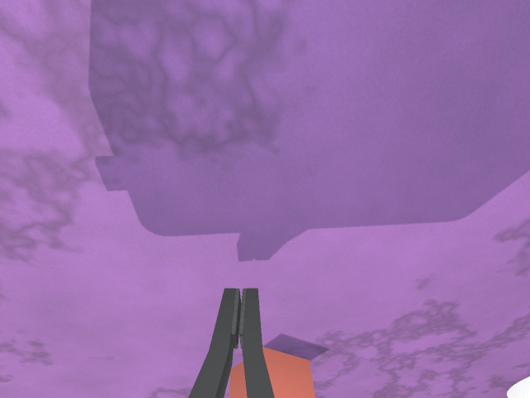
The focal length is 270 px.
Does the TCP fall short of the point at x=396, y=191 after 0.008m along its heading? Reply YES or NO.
YES
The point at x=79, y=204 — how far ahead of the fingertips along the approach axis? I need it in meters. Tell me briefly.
Estimated 0.013m.
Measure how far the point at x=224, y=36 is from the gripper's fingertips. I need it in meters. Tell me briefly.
approx 0.087m
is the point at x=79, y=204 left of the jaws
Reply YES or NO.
YES
